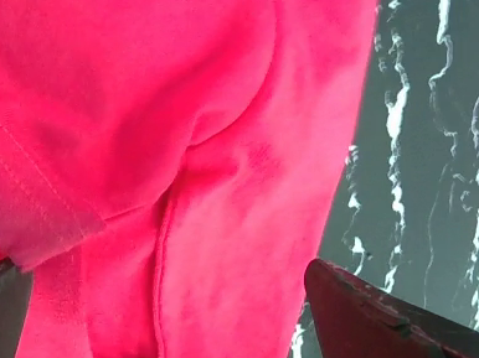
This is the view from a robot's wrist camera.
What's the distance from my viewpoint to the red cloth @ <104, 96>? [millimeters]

158

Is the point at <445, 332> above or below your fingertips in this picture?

below

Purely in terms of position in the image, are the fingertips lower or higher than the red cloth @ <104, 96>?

lower

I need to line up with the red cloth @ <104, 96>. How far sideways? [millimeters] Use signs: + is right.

-21

